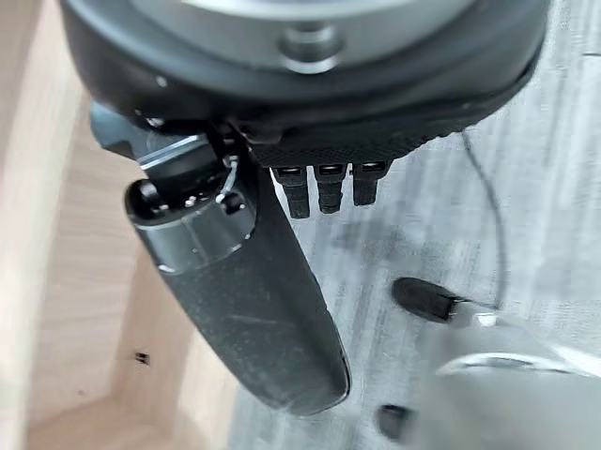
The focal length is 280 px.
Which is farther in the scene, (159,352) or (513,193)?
(159,352)

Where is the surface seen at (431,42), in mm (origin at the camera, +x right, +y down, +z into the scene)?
(22, -30, 45)

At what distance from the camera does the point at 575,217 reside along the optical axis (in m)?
0.490

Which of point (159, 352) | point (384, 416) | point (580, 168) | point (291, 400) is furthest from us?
point (159, 352)

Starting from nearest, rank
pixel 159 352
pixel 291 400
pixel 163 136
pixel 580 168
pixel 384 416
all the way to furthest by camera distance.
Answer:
pixel 163 136
pixel 291 400
pixel 580 168
pixel 384 416
pixel 159 352

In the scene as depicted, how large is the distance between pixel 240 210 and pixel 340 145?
0.027 meters

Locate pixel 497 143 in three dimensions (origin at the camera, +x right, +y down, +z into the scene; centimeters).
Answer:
(38.2, -17.3, 54.3)

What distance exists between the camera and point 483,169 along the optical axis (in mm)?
549

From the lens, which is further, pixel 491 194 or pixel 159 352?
pixel 159 352

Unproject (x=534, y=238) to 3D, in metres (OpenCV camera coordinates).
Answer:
(0.426, 0.007, 0.510)

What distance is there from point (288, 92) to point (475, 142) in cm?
63.8

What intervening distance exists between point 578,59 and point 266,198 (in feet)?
2.409

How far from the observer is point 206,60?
4.6 centimetres

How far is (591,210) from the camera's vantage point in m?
0.481

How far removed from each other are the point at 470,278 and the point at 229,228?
23.37 inches

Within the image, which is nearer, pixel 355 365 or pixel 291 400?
pixel 291 400

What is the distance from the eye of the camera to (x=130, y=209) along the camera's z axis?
66 mm

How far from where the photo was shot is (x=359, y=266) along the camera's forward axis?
2.042 feet

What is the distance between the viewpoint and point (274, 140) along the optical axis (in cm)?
6.3

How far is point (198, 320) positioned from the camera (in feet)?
0.252

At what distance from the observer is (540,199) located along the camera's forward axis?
20.12 inches

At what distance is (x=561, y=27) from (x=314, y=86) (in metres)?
0.761

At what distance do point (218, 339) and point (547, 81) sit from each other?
722mm
